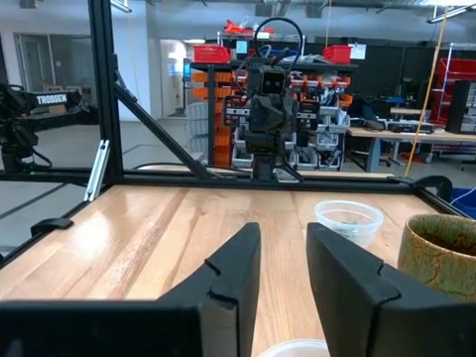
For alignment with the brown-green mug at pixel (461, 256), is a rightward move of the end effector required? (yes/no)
yes
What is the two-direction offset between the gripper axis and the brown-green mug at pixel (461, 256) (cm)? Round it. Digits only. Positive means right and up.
[17, -10]
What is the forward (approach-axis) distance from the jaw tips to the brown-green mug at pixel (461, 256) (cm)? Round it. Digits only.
14
